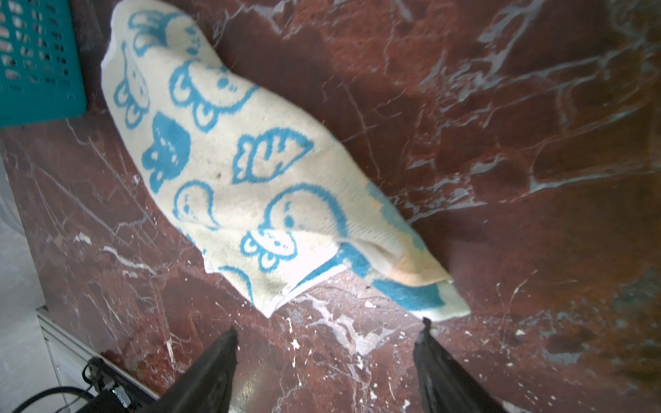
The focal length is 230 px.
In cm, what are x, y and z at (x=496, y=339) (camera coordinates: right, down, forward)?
(11.9, 8.4, 15.8)

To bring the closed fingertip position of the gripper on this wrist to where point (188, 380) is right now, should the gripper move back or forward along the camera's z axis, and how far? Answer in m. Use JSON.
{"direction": "back", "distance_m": 0.027}

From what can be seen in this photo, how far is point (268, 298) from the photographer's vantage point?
210mm

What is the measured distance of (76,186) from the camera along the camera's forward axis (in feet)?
1.08

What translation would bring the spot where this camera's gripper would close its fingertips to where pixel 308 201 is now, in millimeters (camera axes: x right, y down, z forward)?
(-6, -53, 21)

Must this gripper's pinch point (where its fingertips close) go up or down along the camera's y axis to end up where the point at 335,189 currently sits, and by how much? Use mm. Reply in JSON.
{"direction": "up", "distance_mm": 59}

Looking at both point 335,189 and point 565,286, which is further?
point 565,286

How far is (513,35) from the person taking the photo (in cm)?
12.0

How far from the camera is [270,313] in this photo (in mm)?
216

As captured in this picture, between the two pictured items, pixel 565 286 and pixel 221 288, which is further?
pixel 221 288

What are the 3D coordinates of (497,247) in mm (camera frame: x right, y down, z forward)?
(110, 23, 145)

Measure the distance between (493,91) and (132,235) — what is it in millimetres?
395

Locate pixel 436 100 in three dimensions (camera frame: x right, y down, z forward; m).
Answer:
(0.068, -0.061, 0.140)

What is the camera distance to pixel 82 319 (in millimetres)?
435

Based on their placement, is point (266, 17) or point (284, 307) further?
point (284, 307)

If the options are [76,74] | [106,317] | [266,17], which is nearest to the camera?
[266,17]

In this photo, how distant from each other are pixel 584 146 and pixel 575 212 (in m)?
0.03

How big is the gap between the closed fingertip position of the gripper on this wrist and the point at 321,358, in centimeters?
15.5

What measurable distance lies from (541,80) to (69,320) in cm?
75.9

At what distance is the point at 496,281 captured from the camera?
150 mm

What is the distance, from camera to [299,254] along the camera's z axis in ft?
0.61

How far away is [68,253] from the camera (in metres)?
0.39

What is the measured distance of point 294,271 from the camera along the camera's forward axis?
196 mm

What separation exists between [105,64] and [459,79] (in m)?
0.28

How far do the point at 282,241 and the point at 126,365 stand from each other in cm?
44.7

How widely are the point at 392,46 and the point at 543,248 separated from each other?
144 millimetres

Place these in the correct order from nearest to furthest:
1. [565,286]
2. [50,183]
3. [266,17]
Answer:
[565,286], [266,17], [50,183]
